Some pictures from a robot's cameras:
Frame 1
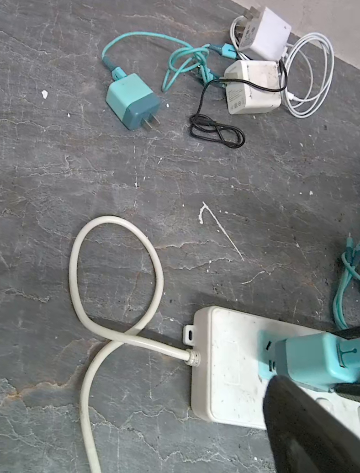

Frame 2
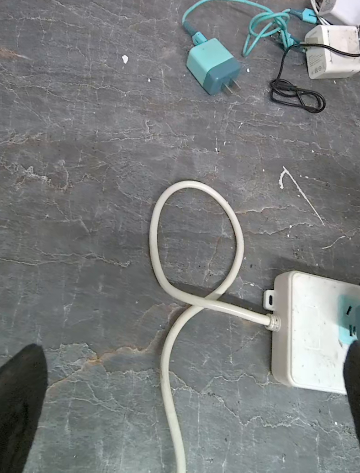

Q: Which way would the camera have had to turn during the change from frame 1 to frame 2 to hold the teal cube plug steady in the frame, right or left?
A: Right
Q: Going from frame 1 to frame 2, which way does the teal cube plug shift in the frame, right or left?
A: Right
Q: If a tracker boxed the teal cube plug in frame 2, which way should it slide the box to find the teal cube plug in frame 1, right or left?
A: Left
